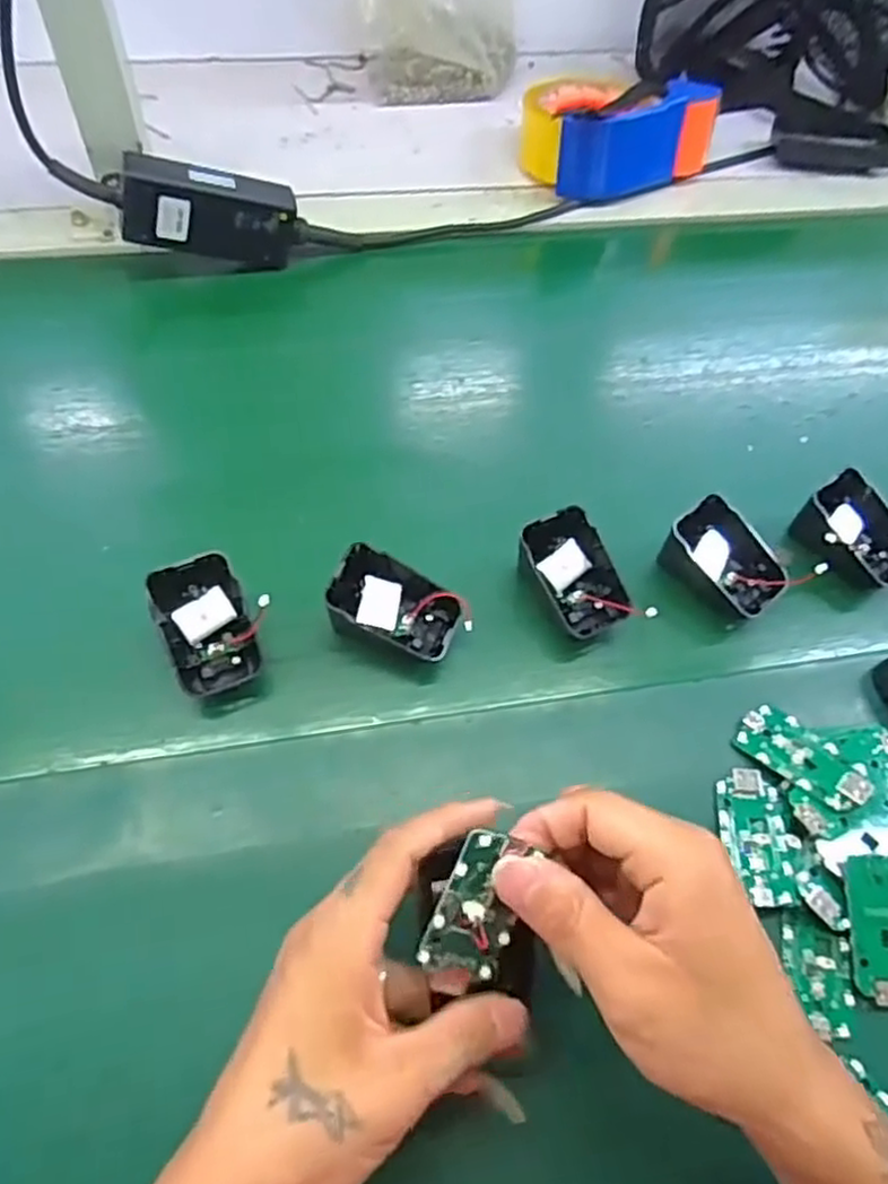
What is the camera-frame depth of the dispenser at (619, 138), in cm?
64.5
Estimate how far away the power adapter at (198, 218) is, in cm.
53.7
